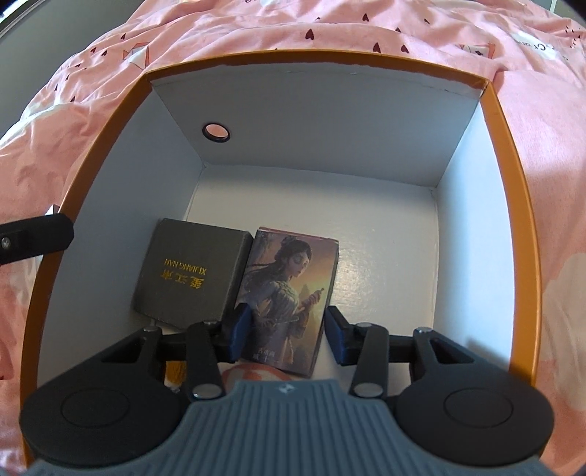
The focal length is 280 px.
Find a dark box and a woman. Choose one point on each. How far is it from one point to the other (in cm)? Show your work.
Dark box: at (192, 271), depth ≈ 17.4 cm
Woman: at (281, 318), depth ≈ 16.6 cm
Offset across the image ≈ 6.5 cm
Depth offset = 17.4 - 16.6 = 0.8 cm
Straight-line distance = √(offset across the image² + depth offset²) = √(6.5² + 0.8²) = 6.5 cm
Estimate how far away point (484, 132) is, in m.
0.108
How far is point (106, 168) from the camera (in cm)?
13.3
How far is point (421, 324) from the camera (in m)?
0.168
